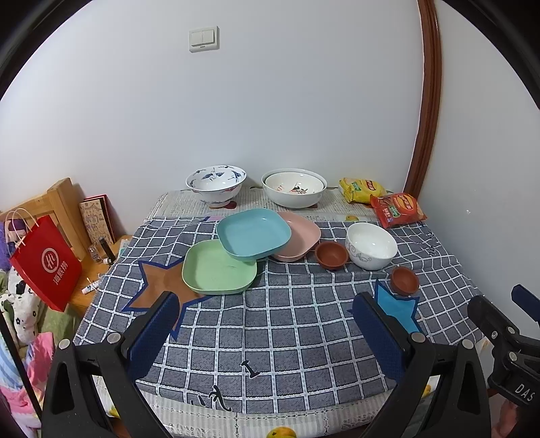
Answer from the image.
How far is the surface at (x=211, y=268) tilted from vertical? 88 degrees
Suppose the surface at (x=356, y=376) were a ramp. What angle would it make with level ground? 0 degrees
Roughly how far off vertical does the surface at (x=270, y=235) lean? 69 degrees
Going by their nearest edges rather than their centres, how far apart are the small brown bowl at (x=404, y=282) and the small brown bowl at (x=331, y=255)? 4.0 in
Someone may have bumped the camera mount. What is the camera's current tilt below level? 35 degrees
